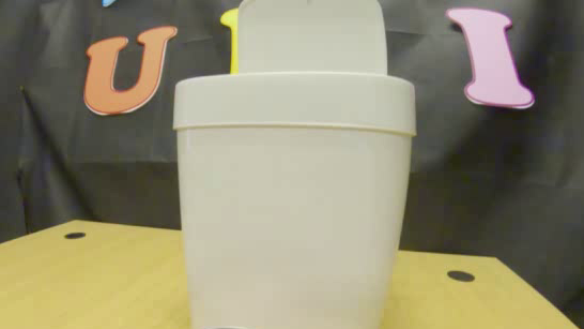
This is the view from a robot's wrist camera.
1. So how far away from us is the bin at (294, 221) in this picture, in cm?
26 cm
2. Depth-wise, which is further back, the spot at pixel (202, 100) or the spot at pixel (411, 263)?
The spot at pixel (411, 263)
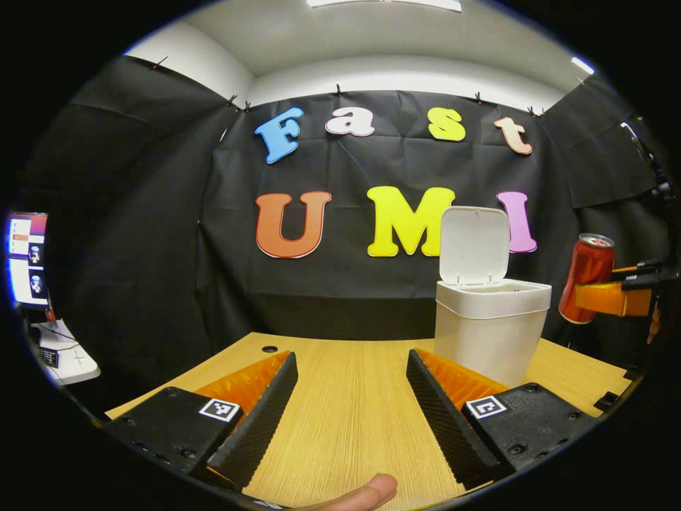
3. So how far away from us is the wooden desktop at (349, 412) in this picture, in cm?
32 cm
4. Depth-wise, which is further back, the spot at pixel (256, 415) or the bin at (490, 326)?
The bin at (490, 326)
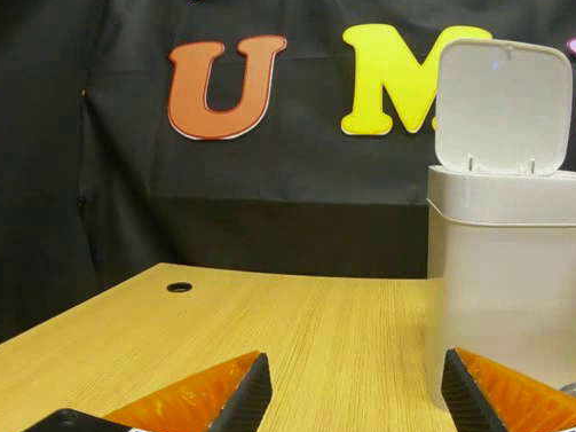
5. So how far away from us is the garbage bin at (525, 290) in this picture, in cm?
24 cm
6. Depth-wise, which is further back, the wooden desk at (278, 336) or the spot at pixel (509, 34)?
The spot at pixel (509, 34)
